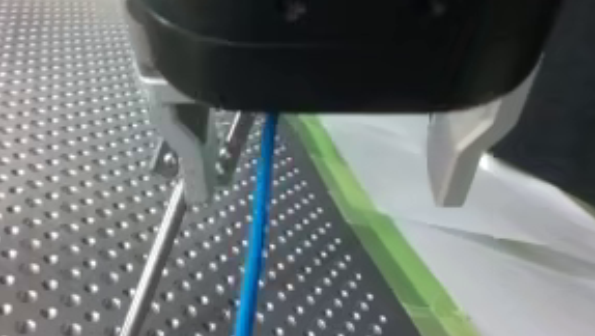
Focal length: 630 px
* **camera range to the thin upright post at (146, 287) (meters):** 0.261
* **point (336, 256) distance from lens (meters):** 0.442
* **camera-to-point (38, 301) distance (meters):** 0.296
* **distance from camera to point (69, 81) (meters):** 0.522
* **camera range to point (382, 200) (meters):** 0.565
